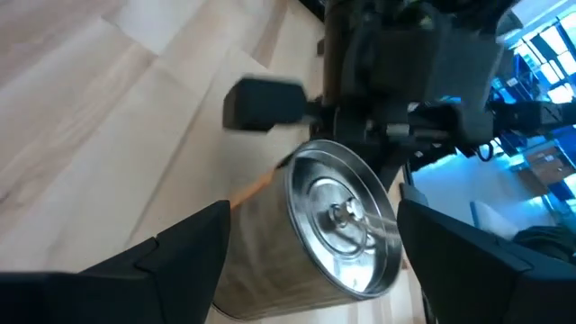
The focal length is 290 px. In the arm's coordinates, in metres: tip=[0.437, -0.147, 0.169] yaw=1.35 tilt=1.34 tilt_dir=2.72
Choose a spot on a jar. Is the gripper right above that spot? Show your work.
Jar: at (342, 216)
Where the gripper would land: (270, 252)
Offset right in the image ≈ 0.023 m
Offset up in the image ≈ 0.016 m
Image right, in the arm's axes = (cos(yaw), sin(yaw)) = (cos(1.35), sin(1.35)) = (0.219, 0.976)
Image up, in the arm's axes = (-sin(yaw), cos(yaw)) = (-0.976, 0.219)
Move = offset right * image right + offset up * image up = 0.023 * (0.219, 0.976) + 0.016 * (-0.976, 0.219) = (-0.011, 0.026) m
New position = tip + move = (0.437, -0.147) + (-0.011, 0.026) = (0.426, -0.121) m
Distance to move = sqrt((-0.011)^2 + 0.026^2) = 0.028 m
Lined up (within 0.02 m)? 0.028 >= 0.02, so no
